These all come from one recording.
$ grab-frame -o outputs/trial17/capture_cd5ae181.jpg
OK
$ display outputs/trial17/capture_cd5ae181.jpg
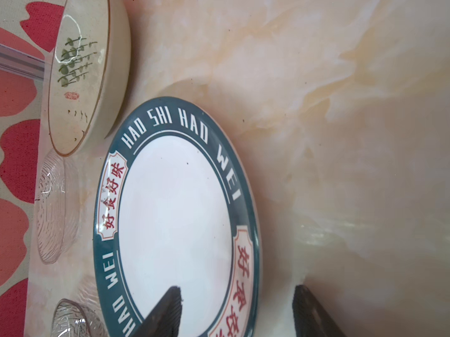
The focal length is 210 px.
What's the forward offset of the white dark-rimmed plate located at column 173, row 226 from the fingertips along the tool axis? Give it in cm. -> 5.8
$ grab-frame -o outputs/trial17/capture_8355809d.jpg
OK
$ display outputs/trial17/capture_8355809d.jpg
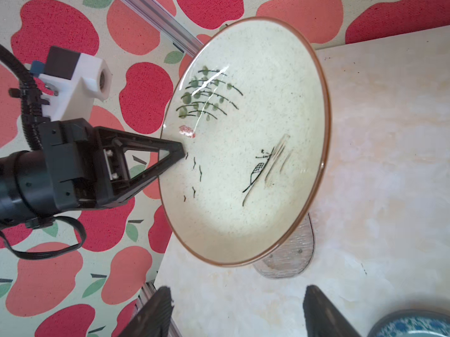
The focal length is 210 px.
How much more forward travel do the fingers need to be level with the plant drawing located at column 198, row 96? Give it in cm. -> 16.5
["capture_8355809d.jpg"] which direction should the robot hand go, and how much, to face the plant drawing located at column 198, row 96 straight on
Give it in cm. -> left by 3.7, up by 6.0
